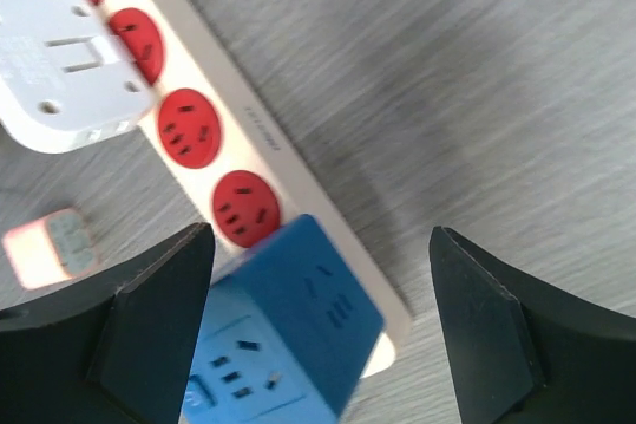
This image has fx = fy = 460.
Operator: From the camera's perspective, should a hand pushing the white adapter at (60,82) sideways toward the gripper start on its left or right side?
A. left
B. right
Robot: A
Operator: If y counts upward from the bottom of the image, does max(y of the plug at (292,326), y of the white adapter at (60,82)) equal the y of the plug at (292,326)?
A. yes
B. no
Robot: B
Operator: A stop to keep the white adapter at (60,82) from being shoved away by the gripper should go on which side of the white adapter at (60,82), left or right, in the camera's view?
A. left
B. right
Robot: A
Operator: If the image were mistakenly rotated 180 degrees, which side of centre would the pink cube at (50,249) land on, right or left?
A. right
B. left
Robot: A
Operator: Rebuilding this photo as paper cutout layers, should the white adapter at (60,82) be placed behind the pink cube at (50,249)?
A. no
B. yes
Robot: A
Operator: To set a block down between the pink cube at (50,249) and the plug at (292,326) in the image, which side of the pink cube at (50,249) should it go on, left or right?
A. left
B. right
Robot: B
